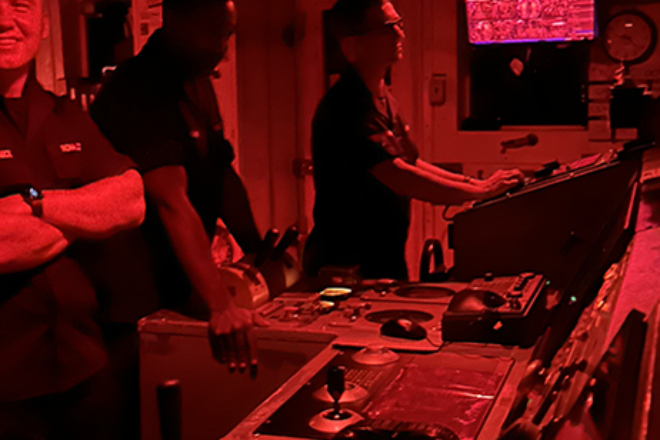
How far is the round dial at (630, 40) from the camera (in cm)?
495.7
